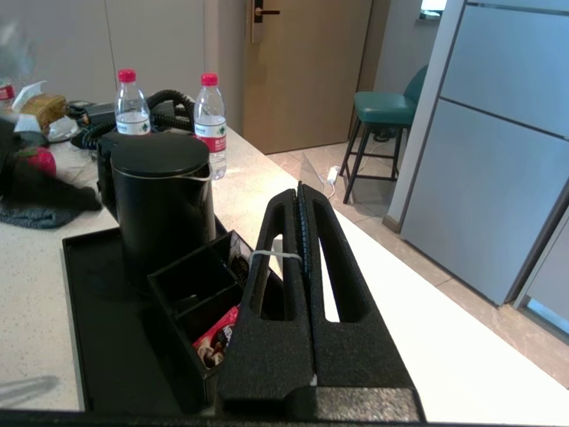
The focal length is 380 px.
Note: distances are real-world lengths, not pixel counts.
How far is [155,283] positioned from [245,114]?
241.6cm

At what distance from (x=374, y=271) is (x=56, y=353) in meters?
0.433

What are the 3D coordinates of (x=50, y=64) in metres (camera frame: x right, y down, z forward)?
(-1.255, -0.796, 1.975)

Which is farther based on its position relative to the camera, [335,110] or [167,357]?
[335,110]

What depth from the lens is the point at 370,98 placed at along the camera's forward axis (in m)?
2.249

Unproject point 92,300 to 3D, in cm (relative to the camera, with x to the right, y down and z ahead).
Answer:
(-25.2, 11.5, 48.7)

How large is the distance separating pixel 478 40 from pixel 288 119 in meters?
1.594

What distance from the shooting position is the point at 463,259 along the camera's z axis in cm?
163.6

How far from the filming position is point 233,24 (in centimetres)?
236.4

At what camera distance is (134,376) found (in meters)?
0.401

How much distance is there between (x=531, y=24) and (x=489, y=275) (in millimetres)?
904

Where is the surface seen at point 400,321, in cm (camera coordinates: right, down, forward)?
(14.9, 14.0, 50.1)

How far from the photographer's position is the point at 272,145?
9.600 feet

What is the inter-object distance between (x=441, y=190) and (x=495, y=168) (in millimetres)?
258

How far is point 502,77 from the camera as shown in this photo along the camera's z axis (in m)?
1.385

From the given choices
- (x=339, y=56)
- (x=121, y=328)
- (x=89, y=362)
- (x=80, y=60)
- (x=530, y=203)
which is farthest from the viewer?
(x=339, y=56)

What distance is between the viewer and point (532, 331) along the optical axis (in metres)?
1.446

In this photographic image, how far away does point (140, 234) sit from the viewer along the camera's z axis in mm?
458

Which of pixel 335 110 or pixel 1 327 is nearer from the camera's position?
pixel 1 327

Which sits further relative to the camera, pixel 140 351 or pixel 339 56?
pixel 339 56

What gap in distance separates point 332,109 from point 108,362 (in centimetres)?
284.6

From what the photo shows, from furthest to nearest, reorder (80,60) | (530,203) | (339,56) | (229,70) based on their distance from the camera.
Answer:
(339,56), (229,70), (80,60), (530,203)

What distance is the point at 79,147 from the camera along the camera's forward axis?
0.880 m
